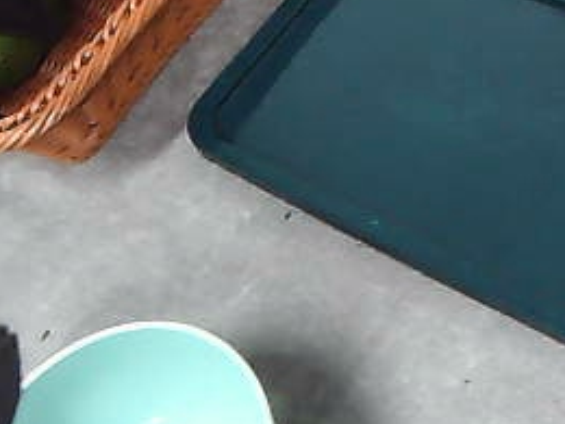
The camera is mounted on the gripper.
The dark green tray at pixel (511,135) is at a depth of 432 millimeters.
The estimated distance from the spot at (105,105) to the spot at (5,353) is 386 millimeters.
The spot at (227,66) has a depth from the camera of 510 millimeters.
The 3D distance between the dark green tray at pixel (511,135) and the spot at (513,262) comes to 64 millimeters.
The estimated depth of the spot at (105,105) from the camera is 501 millimeters.
